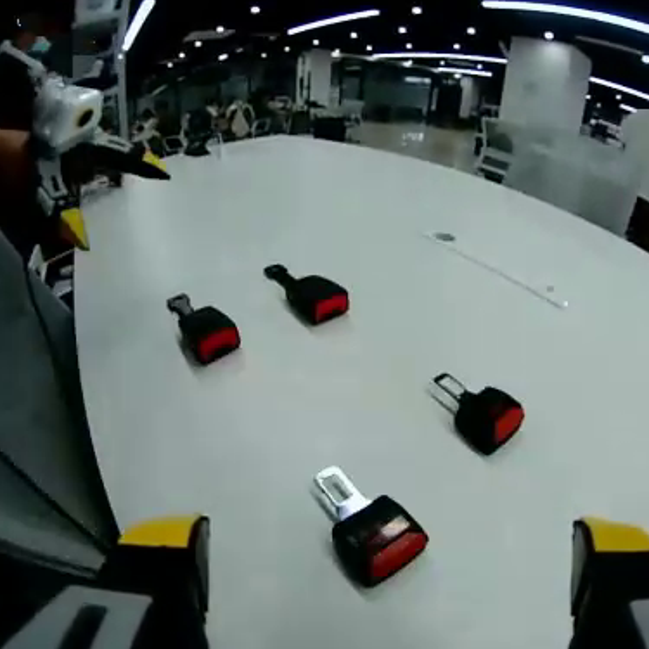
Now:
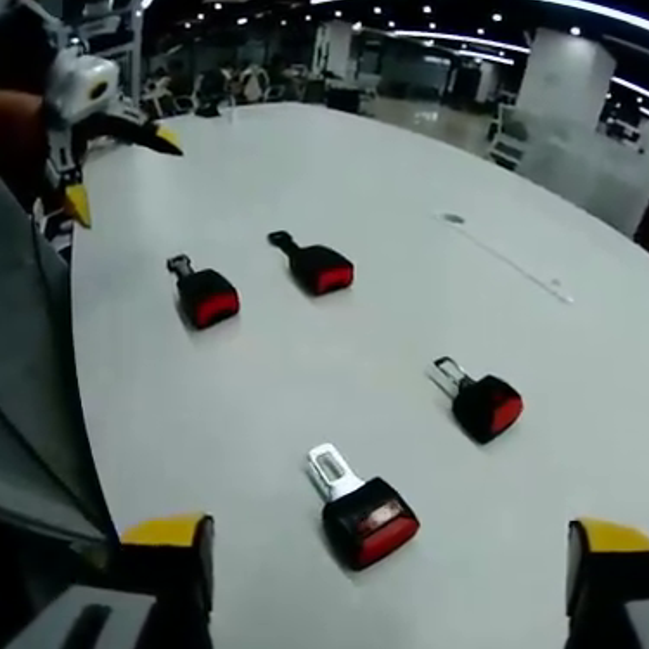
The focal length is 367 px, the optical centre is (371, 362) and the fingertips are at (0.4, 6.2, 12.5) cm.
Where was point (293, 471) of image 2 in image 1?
[301, 495]
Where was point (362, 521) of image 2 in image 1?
[371, 538]
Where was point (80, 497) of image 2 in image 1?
[97, 536]
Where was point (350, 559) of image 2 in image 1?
[361, 576]
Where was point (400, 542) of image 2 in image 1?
[410, 557]
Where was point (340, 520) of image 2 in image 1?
[349, 538]
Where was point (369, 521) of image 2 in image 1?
[378, 538]
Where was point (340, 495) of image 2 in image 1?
[348, 515]
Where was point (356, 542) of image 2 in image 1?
[366, 559]
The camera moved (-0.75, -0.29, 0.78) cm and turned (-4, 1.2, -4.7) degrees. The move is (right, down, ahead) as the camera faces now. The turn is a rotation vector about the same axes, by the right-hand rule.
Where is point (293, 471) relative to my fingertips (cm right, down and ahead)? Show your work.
Match in image 1: (301, 495)
Lens distortion: too large to triangulate
Estimated depth ≈ 24.6 cm
Right of the camera ≈ -5.5 cm
Down from the camera ≈ 7.7 cm
From the fingertips = (right, down, depth) − fingertips = (-5.5, 7.7, 24.6) − (0.4, 6.2, 12.5) = (-5.9, 1.5, 12.1) cm
Is that point where the fingertips would close? no
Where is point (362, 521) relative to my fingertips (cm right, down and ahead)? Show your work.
Match in image 1: (371, 538)
Lens distortion: too large to triangulate
Estimated depth ≈ 20.4 cm
Right of the camera ≈ -0.5 cm
Down from the camera ≈ 9.5 cm
From the fingertips = (right, down, depth) − fingertips = (-0.5, 9.5, 20.4) − (0.4, 6.2, 12.5) = (-0.9, 3.3, 7.9) cm
Is that point where the fingertips would close? no
